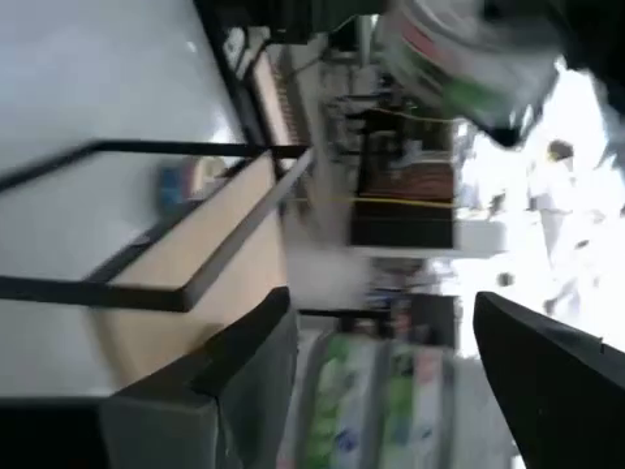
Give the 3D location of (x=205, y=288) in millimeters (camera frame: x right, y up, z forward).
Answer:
(-41, -21, 169)

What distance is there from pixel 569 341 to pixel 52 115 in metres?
0.372

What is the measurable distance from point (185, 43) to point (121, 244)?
25.3 cm

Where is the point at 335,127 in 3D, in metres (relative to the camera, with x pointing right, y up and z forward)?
(0.295, 1.319, 5.179)

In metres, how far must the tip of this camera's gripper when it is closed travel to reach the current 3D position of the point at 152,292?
0.091

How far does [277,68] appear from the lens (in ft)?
10.857

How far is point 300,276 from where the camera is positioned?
385.7 cm

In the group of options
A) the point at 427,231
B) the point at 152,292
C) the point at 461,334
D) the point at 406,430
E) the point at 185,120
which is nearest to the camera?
the point at 152,292

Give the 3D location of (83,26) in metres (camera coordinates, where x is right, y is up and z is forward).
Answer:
(-0.184, 0.168, 0.359)

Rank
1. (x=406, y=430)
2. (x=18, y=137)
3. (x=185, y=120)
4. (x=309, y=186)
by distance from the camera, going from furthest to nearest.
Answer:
(x=309, y=186) → (x=185, y=120) → (x=18, y=137) → (x=406, y=430)

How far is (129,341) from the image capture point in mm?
185

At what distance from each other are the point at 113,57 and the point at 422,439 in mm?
398

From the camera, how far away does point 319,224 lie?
4.665 m

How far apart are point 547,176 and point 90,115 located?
4.584 metres

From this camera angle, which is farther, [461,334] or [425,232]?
[425,232]

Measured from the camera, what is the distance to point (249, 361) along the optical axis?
0.070 meters

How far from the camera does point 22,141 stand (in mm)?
312

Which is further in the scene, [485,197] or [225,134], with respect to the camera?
[485,197]

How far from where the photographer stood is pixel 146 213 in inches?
17.75

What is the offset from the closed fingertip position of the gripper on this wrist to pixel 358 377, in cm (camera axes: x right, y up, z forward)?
(0.3, -5.5, 11.0)

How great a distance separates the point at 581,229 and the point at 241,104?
13.912ft

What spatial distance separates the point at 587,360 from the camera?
63 millimetres

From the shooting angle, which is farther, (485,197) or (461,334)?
(485,197)

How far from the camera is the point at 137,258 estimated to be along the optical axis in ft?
0.613

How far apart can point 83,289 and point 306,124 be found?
13.518 feet

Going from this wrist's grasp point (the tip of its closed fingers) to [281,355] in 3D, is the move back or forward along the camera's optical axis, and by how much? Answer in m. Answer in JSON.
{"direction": "back", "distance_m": 0.021}

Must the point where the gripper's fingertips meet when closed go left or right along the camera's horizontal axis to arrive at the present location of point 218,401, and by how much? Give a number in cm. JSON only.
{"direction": "left", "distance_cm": 3.4}
